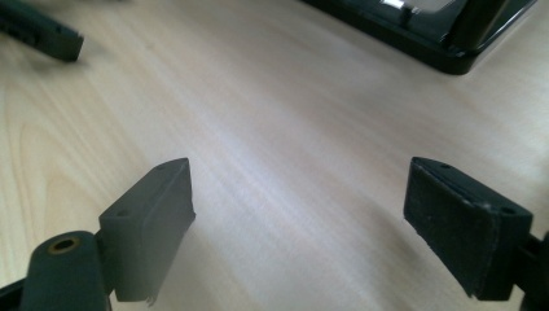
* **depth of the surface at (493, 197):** 6.5 centimeters
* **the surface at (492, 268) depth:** 6.1 centimeters
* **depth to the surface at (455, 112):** 14.5 centimeters
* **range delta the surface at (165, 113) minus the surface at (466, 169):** 2.5 centimeters
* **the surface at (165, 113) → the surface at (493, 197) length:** 14.2 centimeters
